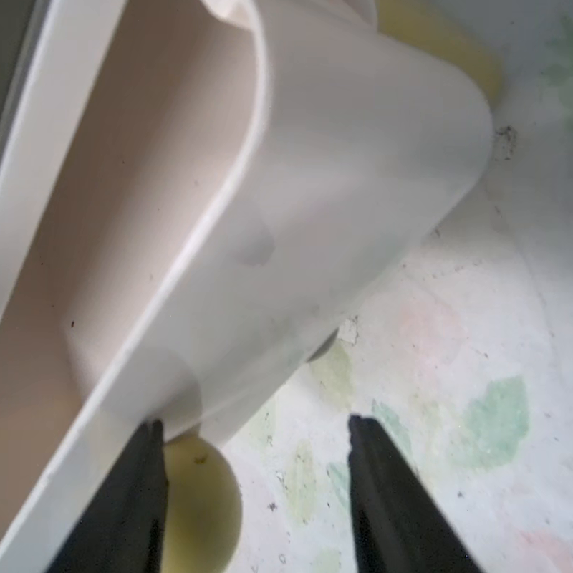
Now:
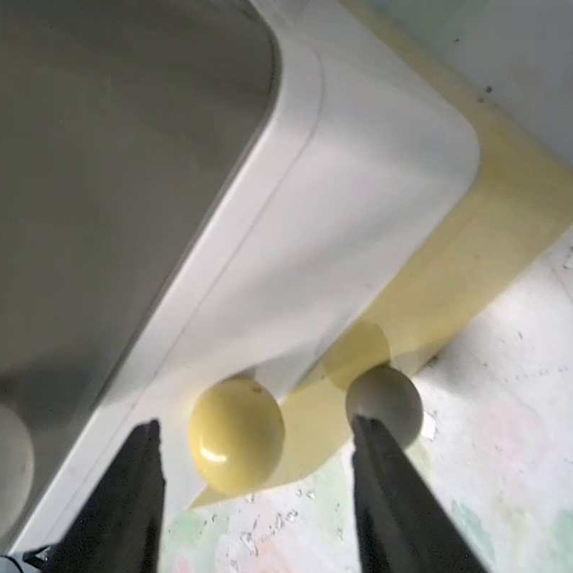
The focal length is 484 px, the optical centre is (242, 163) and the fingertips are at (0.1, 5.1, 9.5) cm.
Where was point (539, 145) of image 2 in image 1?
[458, 28]
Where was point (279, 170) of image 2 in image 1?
[106, 21]
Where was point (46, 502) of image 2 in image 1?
out of view
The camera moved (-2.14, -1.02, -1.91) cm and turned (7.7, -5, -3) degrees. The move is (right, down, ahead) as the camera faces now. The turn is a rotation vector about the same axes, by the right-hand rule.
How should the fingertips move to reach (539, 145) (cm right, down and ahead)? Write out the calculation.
Match in image 1: (458, 28)
Lens distortion: small, but non-square pixels can throw off triangulation
Depth ≈ 17.8 cm
Right of the camera = (x − centre x) × depth / focal length = (539 − 242) × 17.8 / 484 = 10.9 cm
Down from the camera = (y − centre y) × depth / focal length = (145 − 163) × 17.8 / 484 = -0.7 cm
From the fingertips = (right, down, depth) − fingertips = (10.9, -0.7, 17.8) − (0.1, 5.1, 9.5) = (10.8, -5.8, 8.3) cm
Would the fingertips close on that exact spot? no
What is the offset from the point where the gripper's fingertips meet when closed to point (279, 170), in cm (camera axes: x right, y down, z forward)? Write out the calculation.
Match in image 1: (106, 21)
Lens distortion: small
With the camera's turn undone = (106, 21) rotated by (-7.7, 5, 3) degrees = (159, 86)
Disparity in x = 159 − 279 = -120 px
Pixels from centre = 159 − 242 = -83 px
Depth = (focal length × move right − pixels from centre × move ahead) / disparity = (484 × (-2.14) − (-83) × (-1.91)) / (-120) = (-1035.76 − 158.53) / (-120) = -1194.29 / (-120) = 10.0 cm
Right of the camera = (x − centre x) × depth / focal length = (279 − 242) × 10.0 / 484 = 0.8 cm
Down from the camera = (y − centre y) × depth / focal length = (170 − 163) × 10.0 / 484 = 0.1 cm
From the fingertips = (right, down, depth) − fingertips = (0.8, 0.1, 10.0) − (0.1, 5.1, 9.5) = (0.7, -5.0, 0.5) cm
Would the fingertips close on that exact spot? no
